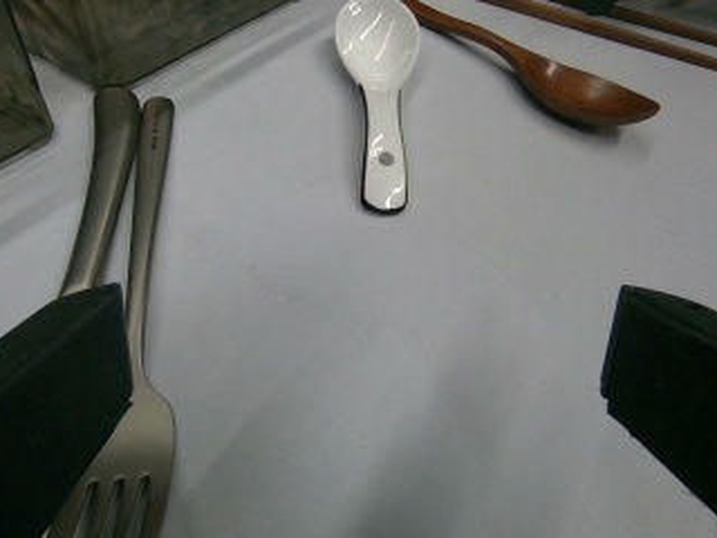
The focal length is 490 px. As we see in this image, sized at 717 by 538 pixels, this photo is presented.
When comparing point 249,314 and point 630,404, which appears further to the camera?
point 249,314

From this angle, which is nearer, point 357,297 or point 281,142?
point 357,297

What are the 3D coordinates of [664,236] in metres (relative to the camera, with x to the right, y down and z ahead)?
(0.121, -0.013, 0.202)

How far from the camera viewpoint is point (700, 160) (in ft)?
0.79

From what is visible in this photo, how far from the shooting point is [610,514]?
0.13 metres

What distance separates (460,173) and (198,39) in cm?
14.0

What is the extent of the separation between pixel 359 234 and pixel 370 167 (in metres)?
0.03

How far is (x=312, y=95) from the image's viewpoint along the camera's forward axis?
0.737 ft

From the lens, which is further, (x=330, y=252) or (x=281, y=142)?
(x=281, y=142)

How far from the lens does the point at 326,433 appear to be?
130 mm

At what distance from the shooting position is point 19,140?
17.0 centimetres

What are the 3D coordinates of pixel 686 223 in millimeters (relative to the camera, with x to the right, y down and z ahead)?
(135, -19, 210)

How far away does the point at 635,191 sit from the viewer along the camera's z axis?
21.7 centimetres

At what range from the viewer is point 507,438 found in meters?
0.14

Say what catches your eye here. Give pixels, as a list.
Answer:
- fork [133, 337]

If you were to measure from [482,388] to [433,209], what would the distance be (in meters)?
0.07

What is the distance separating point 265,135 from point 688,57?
0.876 ft

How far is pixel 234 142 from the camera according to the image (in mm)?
197
